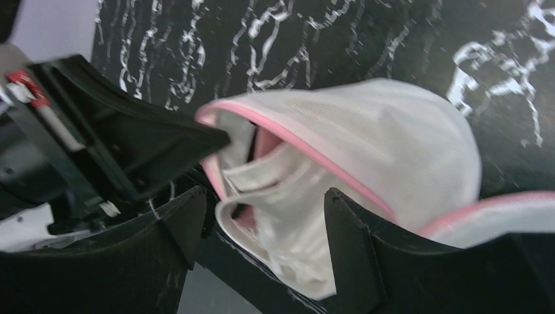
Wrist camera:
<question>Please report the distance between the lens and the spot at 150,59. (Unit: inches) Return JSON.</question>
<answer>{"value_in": 16.8}</answer>
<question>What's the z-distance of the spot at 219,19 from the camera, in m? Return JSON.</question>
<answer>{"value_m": 0.352}</answer>
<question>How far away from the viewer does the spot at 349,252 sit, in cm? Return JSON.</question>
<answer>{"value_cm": 10.1}</answer>
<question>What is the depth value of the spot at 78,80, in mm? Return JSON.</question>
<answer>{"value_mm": 163}</answer>
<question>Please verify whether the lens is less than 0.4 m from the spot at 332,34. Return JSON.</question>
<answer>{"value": true}</answer>
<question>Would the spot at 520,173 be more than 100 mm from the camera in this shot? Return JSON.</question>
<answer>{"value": true}</answer>
